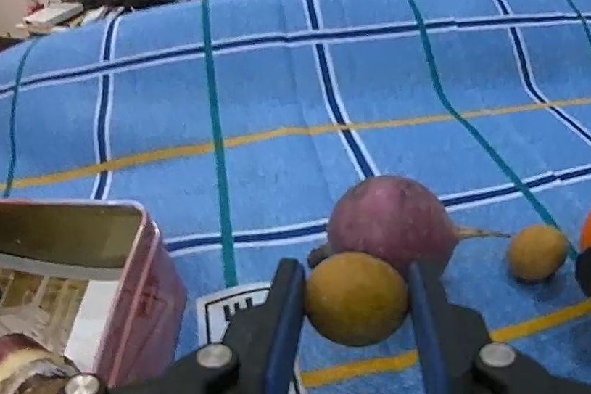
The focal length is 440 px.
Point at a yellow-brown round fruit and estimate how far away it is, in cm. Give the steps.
Location: (357, 297)
Edges: (354, 346), (360, 252)
Span in pixels = sqrt((360 - 354)^2 + (346 - 252)^2) = 94 px
Physical span ≈ 2.5 cm
Depth = focal length * physical span / span in pixels = 440 * 2.5 / 94 = 11.7 cm
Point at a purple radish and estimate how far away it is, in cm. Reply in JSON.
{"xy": [389, 222], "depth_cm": 15.3}
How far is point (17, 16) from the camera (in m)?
2.44
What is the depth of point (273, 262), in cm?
19.2
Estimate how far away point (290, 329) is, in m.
0.09
